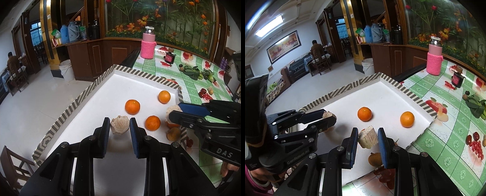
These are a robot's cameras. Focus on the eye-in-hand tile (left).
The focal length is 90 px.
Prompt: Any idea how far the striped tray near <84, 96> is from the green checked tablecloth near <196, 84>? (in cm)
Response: 44.7 centimetres

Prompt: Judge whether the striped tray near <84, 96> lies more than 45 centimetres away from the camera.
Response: no

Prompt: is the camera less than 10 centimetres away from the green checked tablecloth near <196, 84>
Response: no

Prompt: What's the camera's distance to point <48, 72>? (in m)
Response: 2.024 metres

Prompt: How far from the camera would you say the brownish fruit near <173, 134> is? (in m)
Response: 0.144 metres

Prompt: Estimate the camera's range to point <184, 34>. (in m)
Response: 0.863 metres

